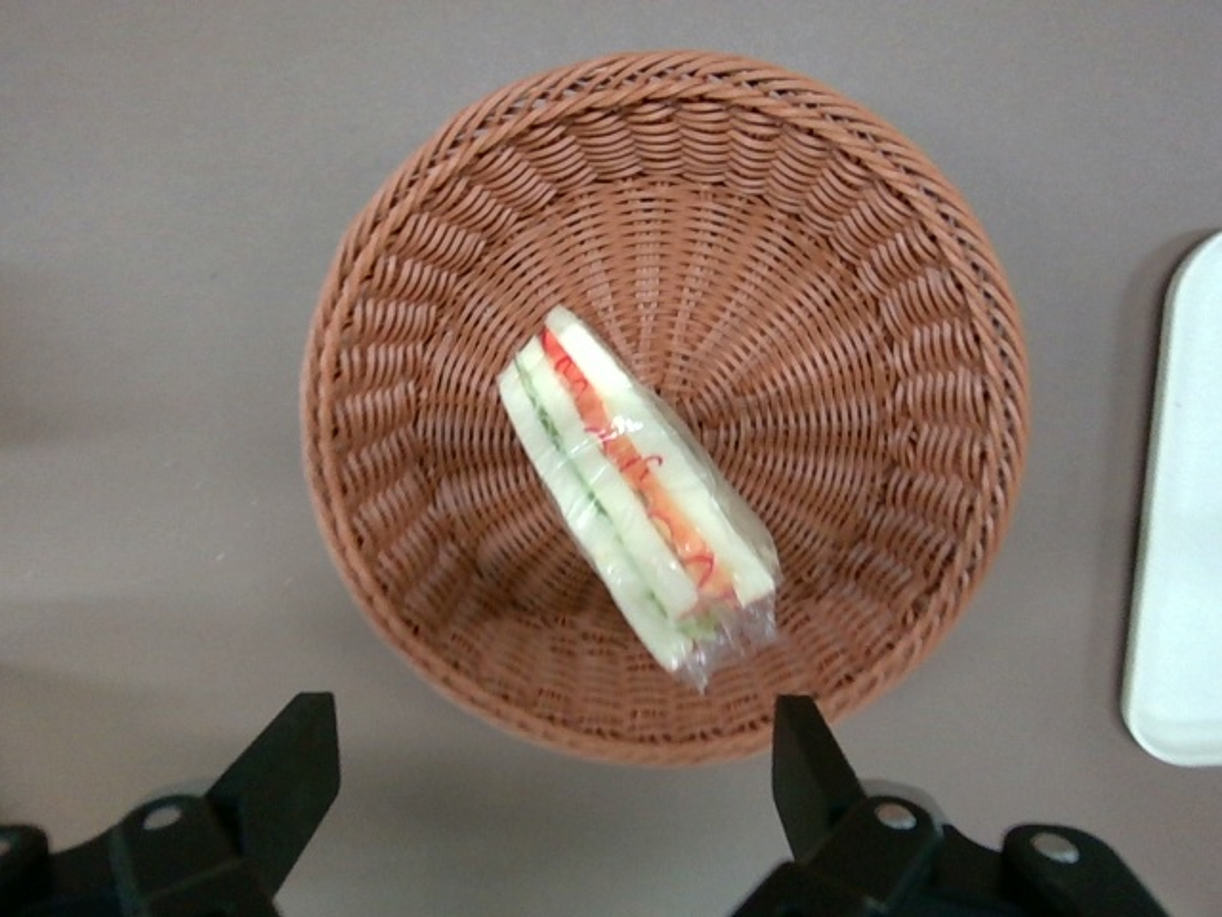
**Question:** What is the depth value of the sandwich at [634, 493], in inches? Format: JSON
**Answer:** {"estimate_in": 10.3}

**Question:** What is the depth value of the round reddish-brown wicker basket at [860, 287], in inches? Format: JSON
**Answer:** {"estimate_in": 12.6}

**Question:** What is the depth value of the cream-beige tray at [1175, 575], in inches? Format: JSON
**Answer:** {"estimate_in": 14.2}

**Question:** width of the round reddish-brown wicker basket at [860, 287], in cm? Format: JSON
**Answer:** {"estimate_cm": 29.0}

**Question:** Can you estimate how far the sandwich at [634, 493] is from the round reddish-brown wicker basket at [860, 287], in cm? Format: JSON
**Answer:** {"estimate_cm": 14.4}

